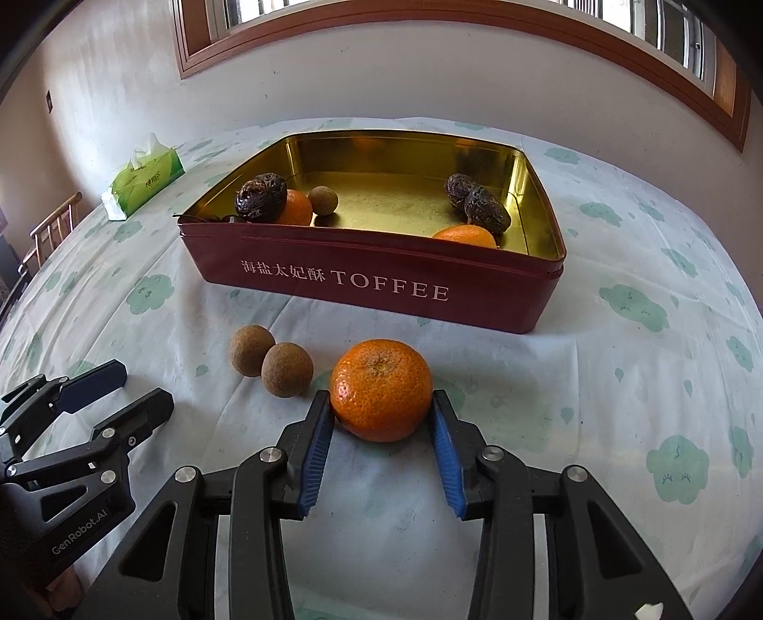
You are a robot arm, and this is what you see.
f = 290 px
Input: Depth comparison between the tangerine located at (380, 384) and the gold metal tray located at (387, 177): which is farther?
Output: the gold metal tray
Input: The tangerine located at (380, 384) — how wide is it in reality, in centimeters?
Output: 3.9 centimeters
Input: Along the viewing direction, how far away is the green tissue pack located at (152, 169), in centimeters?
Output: 30.4 centimeters
